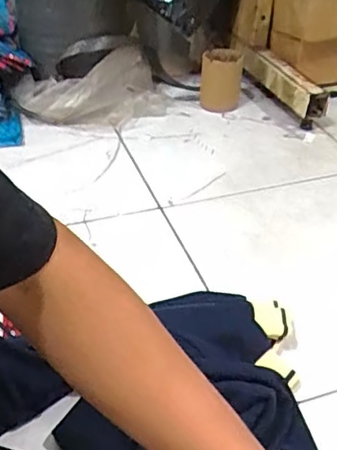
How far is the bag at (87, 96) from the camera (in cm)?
111.3
